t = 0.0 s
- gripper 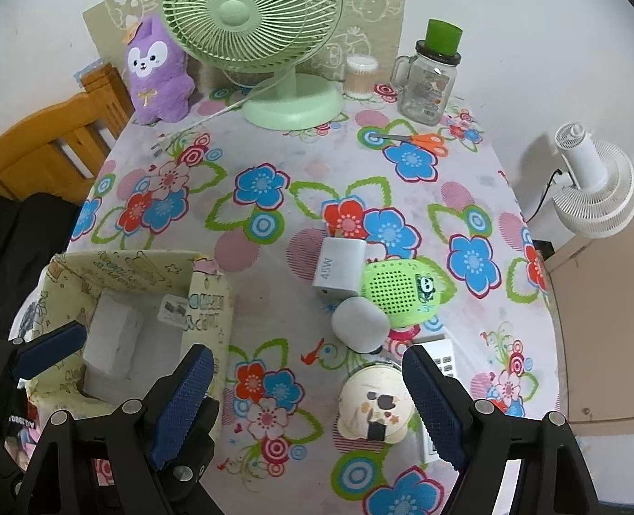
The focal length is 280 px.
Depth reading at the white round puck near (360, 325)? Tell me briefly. Roughly 25.2 cm.
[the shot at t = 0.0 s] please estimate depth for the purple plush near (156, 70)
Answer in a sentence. The depth is 34.2 cm.
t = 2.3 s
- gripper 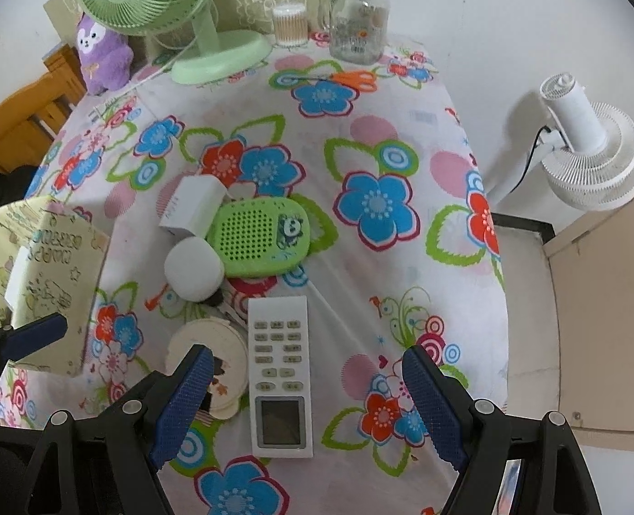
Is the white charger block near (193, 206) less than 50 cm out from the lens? Yes
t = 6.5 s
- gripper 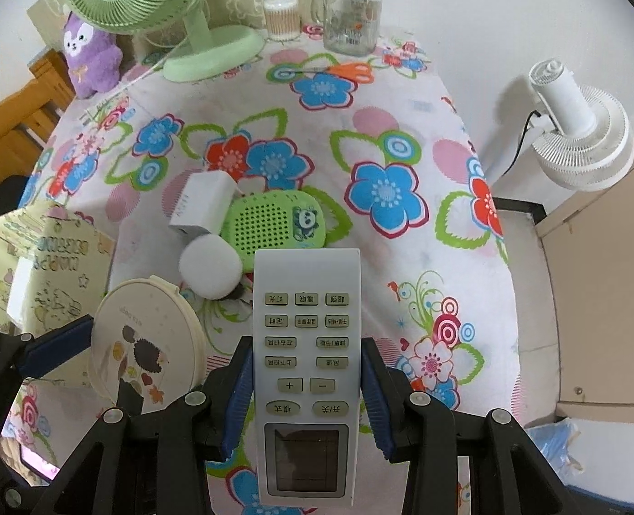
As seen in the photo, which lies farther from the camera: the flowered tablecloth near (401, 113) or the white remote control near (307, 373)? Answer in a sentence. The flowered tablecloth is the more distant one.
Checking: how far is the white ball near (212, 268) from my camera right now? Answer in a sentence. It's about 20.8 cm away.
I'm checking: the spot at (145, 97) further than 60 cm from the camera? No
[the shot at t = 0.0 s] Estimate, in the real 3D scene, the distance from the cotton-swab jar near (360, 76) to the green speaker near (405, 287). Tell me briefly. 36.6 cm
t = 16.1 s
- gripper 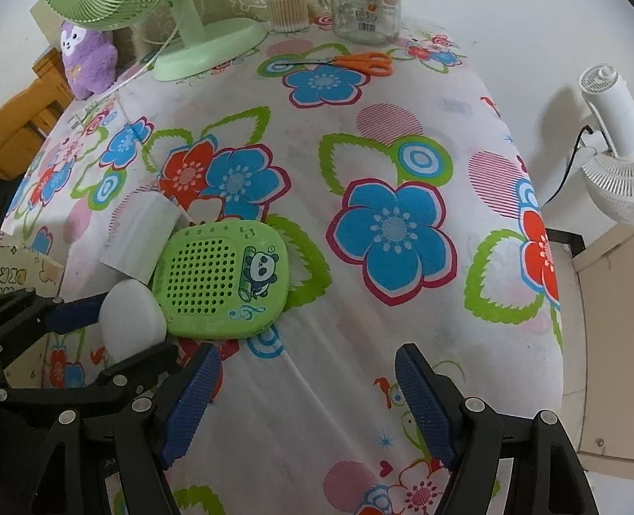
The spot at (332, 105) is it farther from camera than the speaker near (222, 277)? Yes
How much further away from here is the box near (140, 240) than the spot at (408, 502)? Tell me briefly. 4.4 cm.
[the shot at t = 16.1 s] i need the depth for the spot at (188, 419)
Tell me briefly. Depth: 7.3 cm.
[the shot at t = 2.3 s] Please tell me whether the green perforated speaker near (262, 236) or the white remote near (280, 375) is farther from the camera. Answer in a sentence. It would be the green perforated speaker.
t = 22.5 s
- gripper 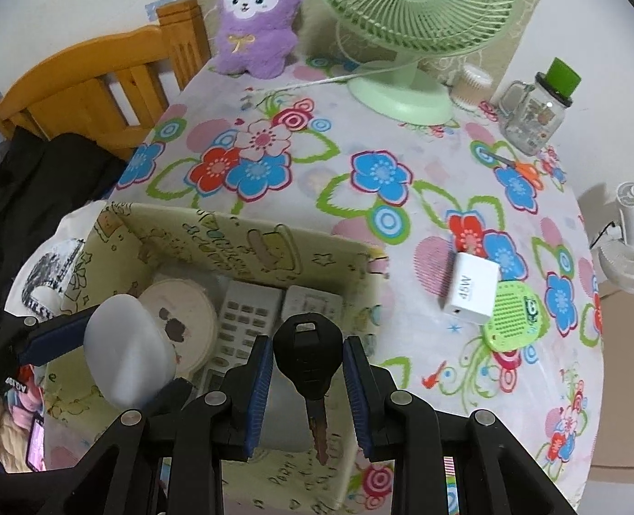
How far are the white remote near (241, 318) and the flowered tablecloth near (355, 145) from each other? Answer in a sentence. The distance is about 24.4 cm.
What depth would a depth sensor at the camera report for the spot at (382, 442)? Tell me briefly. 6.2 cm from the camera.
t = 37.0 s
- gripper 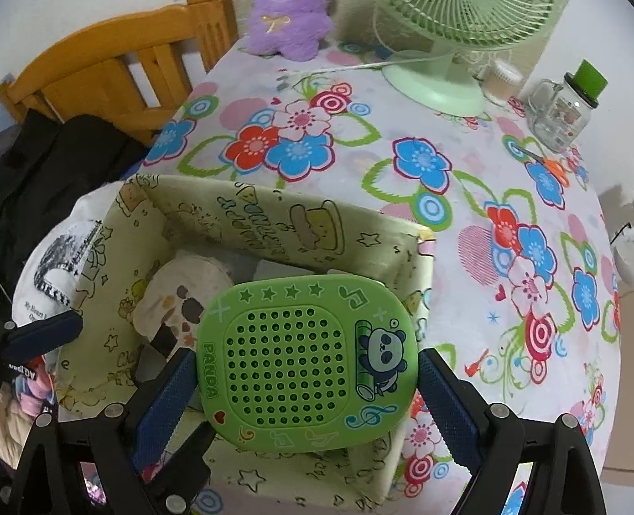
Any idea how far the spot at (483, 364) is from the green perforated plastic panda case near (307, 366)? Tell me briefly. Around 19.7 cm, point to point.
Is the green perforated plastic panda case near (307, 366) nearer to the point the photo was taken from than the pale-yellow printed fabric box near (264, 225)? Yes
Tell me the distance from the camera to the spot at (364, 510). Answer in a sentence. It's roughly 9.0 cm from the lens.
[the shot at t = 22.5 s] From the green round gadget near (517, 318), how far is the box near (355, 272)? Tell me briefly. ~20.6 cm
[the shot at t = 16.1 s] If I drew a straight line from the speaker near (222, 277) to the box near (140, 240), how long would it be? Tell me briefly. Straight line: 5.9 cm.
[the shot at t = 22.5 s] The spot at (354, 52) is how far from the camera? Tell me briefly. Somewhere near 41.1 cm.
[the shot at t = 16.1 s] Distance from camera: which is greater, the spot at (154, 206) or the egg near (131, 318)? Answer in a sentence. My answer is the spot at (154, 206).
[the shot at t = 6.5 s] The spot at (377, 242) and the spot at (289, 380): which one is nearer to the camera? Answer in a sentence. That's the spot at (289, 380).
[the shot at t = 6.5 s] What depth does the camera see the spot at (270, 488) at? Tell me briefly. 9.1 cm, roughly.
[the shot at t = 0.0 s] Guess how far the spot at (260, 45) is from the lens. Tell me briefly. 24.5 cm, roughly.
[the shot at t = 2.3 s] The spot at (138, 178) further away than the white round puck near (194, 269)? Yes
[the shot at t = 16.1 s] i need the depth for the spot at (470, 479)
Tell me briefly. Somewhere near 4.2 cm.
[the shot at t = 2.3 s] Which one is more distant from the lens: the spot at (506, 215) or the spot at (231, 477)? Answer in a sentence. The more distant is the spot at (506, 215).
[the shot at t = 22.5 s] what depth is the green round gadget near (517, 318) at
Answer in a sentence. The camera is 23.7 cm from the green round gadget near (517, 318).
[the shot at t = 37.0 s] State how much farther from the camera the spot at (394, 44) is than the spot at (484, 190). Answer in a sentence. The spot at (394, 44) is farther by 10.7 cm.
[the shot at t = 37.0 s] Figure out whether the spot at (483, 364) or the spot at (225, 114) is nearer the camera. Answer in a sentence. The spot at (483, 364) is closer to the camera.
